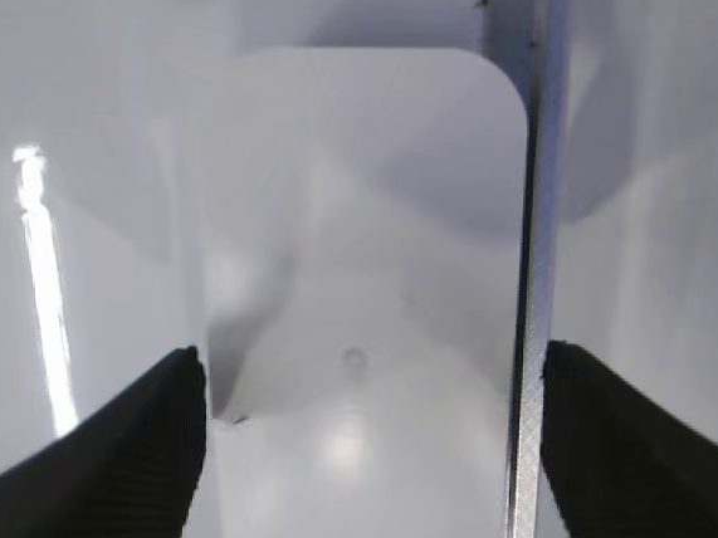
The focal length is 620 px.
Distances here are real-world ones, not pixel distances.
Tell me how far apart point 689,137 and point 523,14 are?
1.95 inches

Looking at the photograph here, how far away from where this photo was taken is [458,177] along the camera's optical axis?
0.392ft

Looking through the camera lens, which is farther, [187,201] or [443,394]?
[187,201]

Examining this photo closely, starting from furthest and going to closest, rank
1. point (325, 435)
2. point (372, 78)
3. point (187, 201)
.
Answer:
point (187, 201)
point (325, 435)
point (372, 78)

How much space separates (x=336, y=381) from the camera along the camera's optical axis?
0.440 ft

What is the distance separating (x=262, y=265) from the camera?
0.129 m

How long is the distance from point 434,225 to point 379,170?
0.016m

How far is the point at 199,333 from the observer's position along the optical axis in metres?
0.171

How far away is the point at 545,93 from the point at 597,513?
91 mm

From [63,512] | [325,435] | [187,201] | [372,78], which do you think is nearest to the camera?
[63,512]

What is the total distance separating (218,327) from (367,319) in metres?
0.033

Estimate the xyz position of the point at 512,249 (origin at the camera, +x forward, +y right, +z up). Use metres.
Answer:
(0.123, 0.031, 0.004)

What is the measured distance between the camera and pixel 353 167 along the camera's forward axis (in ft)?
0.398

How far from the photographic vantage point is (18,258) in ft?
0.564

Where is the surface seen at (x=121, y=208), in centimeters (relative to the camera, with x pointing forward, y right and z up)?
(16.3, -6.2, 1.6)

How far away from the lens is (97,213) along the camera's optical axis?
0.540 feet

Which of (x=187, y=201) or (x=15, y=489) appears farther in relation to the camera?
(x=187, y=201)

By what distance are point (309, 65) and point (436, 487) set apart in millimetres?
95

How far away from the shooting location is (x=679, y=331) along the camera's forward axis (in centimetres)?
15.9

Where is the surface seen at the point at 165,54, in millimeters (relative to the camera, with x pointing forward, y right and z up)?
(150, -47, 52)

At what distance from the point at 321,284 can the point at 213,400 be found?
0.037 metres

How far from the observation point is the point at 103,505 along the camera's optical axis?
0.080 m

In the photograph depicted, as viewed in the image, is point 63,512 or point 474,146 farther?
point 474,146
